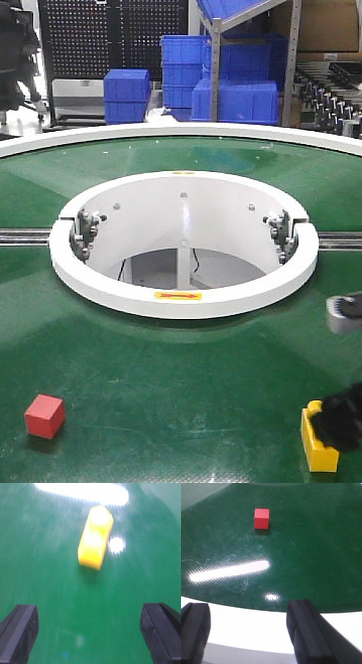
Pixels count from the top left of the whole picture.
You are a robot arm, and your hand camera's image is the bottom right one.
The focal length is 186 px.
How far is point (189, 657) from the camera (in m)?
0.07
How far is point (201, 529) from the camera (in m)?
0.48
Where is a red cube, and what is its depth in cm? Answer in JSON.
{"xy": [261, 518], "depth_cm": 45.2}
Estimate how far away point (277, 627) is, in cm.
27.3
